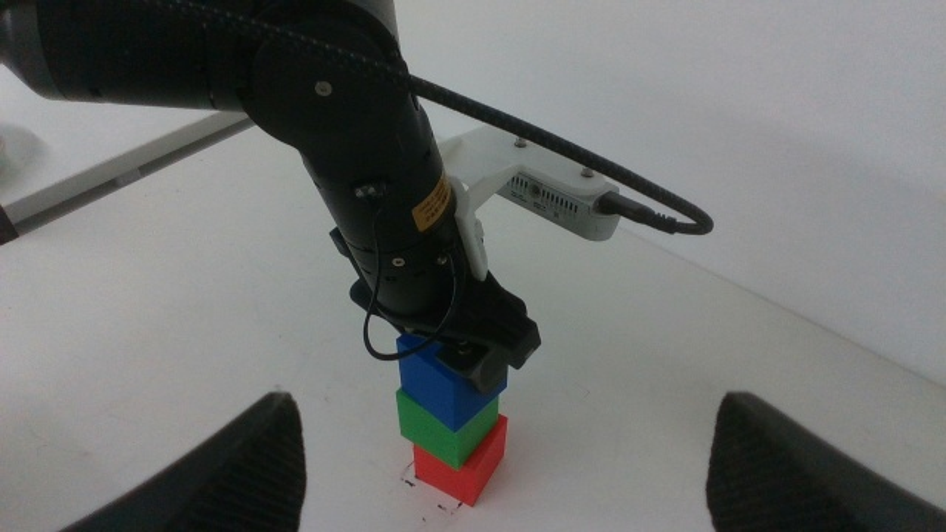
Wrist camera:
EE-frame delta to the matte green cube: Left: 2.2 centimetres / down: 18.8 centimetres / forward: 26.4 centimetres
